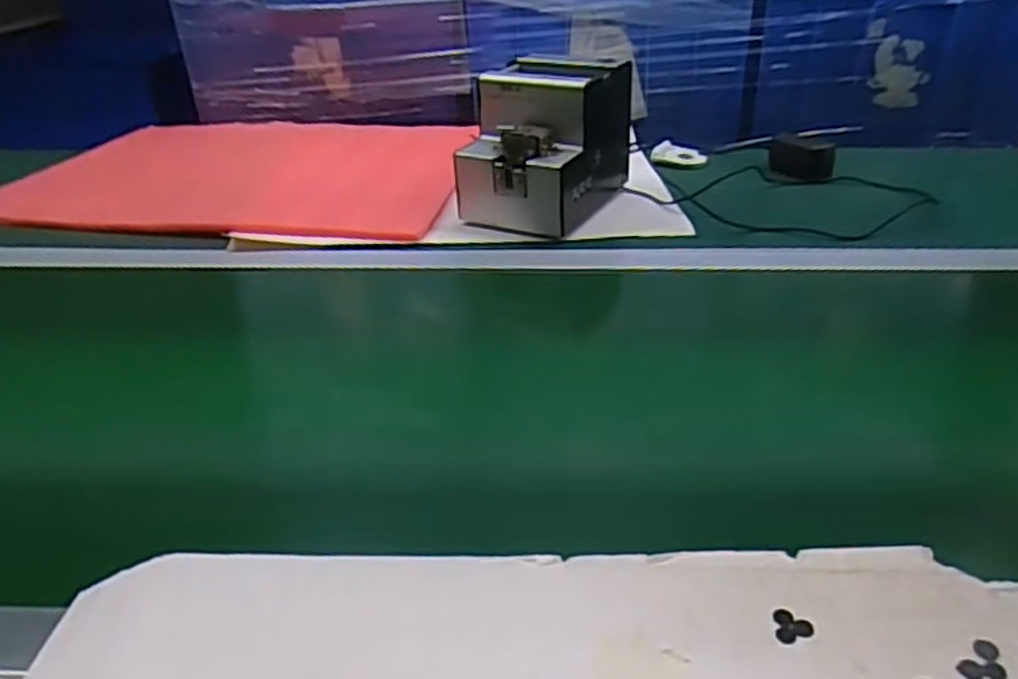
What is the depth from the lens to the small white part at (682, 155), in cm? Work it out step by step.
Edges: (651, 149), (707, 161)
Actual size across the view ≈ 7.5 cm
Size in the image = √((707 - 651)² + (161 - 149)²) = 57 px
Focal length ≈ 770 px
Distance from the camera = focal length · actual size / size in the image = 770 · 7.5 / 57 = 101.3 cm
